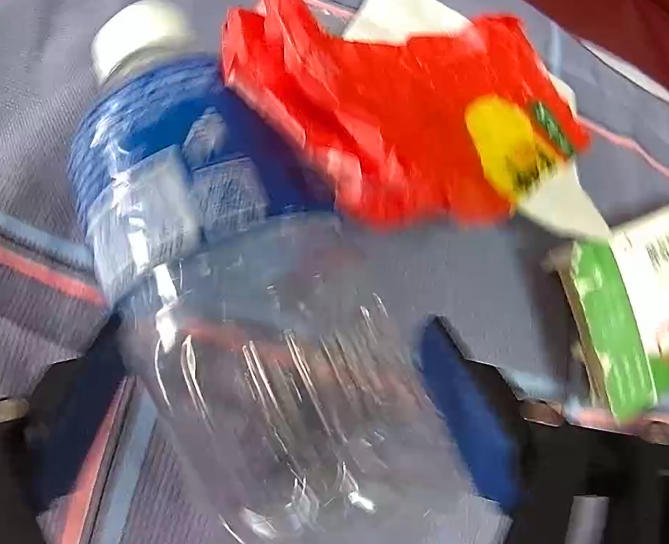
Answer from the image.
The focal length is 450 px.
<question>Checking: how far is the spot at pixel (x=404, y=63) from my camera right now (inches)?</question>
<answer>5.9 inches</answer>
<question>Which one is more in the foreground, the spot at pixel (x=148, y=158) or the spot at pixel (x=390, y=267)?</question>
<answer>the spot at pixel (x=148, y=158)</answer>
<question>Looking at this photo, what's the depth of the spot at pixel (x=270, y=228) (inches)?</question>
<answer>3.6 inches</answer>
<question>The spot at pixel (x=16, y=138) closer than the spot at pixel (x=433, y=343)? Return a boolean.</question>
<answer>false</answer>
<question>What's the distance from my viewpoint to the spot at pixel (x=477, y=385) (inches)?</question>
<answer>3.6 inches</answer>
